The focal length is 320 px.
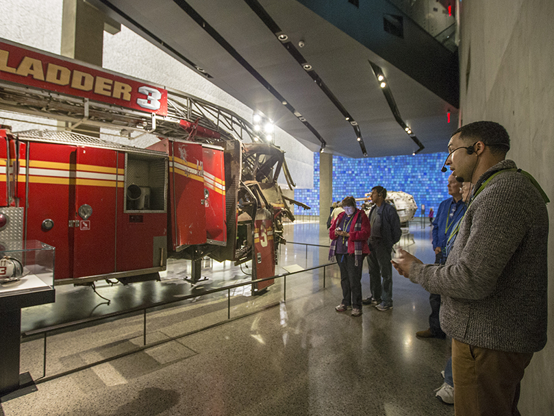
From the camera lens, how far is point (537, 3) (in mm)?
1778

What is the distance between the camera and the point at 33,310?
5017 millimetres

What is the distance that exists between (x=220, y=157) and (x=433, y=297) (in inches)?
156

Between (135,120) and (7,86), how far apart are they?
5.67 ft

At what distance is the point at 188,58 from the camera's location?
9.34m

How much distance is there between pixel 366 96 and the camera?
1096cm

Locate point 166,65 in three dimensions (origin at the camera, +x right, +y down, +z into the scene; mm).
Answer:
(-5032, -6501, 14414)

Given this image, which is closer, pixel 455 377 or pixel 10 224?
pixel 455 377

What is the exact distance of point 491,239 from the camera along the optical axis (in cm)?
129

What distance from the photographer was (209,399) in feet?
8.99

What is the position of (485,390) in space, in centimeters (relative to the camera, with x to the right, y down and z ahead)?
(92, 80, 138)

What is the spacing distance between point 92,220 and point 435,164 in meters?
26.9

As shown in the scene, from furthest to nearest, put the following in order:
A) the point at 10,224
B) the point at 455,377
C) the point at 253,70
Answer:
the point at 253,70, the point at 10,224, the point at 455,377

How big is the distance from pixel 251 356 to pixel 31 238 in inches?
114

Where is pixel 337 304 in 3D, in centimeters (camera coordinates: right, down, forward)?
(103, 164, 535)

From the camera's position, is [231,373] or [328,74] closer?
[231,373]

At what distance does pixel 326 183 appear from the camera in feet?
76.7

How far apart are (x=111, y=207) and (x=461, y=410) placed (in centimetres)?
430

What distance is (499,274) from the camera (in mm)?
1280

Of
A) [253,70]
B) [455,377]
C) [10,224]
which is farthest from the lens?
[253,70]

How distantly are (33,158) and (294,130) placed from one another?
13540 millimetres

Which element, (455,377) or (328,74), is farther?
(328,74)

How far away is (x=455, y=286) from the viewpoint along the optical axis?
4.51 ft
